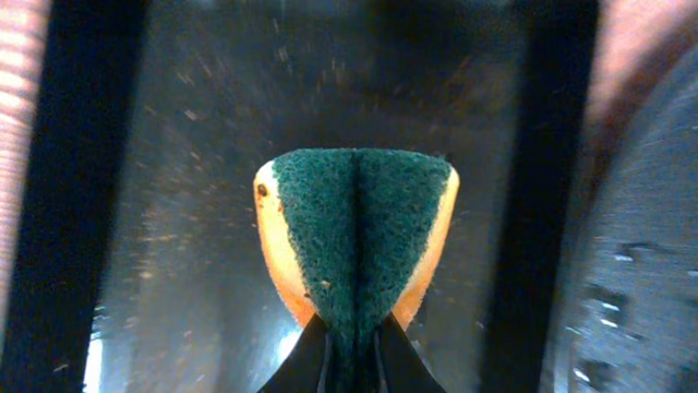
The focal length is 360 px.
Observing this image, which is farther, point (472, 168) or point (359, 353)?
point (472, 168)

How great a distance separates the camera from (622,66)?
0.158 m

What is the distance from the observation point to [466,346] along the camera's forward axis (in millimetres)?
157

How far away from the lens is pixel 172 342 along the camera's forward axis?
0.161 meters

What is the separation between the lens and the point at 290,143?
0.526 feet

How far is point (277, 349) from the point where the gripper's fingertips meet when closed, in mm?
81

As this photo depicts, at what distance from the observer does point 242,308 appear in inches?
6.31

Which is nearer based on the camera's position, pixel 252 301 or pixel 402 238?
pixel 402 238

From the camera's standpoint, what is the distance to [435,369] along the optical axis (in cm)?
15.8

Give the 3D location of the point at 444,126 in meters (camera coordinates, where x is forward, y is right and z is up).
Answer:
(0.159, 0.042, 0.032)

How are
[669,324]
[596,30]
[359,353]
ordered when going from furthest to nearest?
[669,324], [596,30], [359,353]

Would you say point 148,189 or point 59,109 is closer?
point 59,109

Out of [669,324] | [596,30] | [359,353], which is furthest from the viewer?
[669,324]

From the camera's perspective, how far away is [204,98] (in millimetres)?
161

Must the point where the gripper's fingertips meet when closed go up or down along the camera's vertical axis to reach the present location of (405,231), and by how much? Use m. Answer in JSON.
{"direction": "up", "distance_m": 0.024}

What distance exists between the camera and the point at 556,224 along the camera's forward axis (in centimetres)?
13.2

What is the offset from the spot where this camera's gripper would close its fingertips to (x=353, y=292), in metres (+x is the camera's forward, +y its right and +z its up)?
(-0.007, 0.001, 0.010)

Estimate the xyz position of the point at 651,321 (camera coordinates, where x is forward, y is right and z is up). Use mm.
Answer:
(155, 133, -55)

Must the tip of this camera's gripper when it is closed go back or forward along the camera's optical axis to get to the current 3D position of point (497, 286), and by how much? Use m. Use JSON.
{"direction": "forward", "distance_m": 0.059}

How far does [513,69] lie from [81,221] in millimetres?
195

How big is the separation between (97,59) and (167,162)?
0.048 m

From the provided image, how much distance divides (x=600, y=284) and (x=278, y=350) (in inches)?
5.78

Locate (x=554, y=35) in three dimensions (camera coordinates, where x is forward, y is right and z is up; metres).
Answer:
(0.141, 0.081, 0.065)

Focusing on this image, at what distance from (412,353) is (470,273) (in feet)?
0.331

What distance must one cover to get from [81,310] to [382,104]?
0.517ft

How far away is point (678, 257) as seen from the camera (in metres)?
0.155

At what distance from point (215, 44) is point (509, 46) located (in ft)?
0.438
